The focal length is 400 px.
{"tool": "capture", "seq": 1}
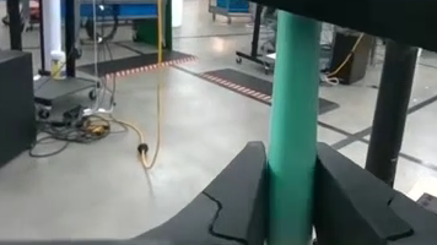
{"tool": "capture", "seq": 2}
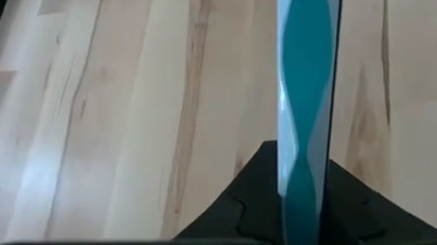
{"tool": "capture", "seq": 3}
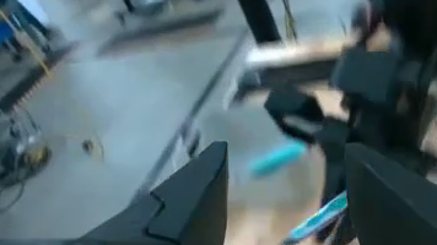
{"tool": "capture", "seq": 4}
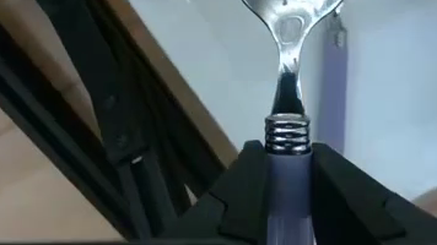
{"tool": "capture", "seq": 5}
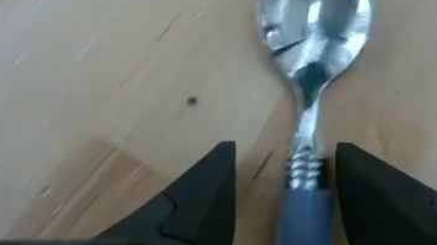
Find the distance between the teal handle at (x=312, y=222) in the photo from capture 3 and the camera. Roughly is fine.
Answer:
Around 1 foot.
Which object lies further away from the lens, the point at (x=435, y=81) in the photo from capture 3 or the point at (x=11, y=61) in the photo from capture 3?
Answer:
The more distant is the point at (x=11, y=61) in the photo from capture 3.
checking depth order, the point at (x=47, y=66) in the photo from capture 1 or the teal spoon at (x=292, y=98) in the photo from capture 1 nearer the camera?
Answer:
The teal spoon at (x=292, y=98) in the photo from capture 1 is closer.
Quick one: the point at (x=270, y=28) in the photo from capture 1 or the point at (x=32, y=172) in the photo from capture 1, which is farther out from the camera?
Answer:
That's the point at (x=270, y=28) in the photo from capture 1.
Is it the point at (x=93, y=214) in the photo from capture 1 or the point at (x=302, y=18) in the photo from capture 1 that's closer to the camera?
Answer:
The point at (x=302, y=18) in the photo from capture 1.
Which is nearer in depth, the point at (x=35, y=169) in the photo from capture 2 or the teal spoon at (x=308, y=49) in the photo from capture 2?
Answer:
The teal spoon at (x=308, y=49) in the photo from capture 2 is the nearer one.
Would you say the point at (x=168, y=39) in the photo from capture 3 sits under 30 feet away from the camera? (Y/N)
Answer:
Y
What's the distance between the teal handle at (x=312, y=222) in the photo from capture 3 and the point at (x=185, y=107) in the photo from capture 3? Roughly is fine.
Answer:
Roughly 8 feet in a straight line.
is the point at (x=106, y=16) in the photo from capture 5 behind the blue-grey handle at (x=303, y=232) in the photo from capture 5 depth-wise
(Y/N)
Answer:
Y
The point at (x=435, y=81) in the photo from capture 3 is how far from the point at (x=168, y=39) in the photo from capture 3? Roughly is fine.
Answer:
Estimated: 12 feet.
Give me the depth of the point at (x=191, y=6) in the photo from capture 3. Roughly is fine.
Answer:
Around 14 feet.
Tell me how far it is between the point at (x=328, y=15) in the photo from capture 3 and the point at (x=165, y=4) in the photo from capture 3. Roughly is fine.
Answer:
approx 8 feet
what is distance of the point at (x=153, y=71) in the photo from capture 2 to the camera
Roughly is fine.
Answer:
About 1 foot.
